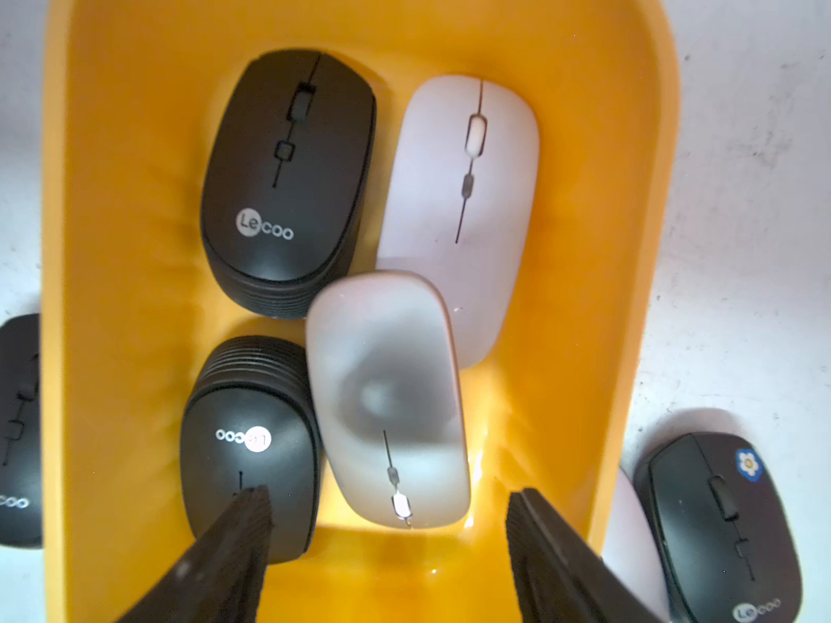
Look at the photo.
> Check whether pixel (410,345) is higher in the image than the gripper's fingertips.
Yes.
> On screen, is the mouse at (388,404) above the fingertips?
Yes.
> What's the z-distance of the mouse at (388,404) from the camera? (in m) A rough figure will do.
About 0.13 m.
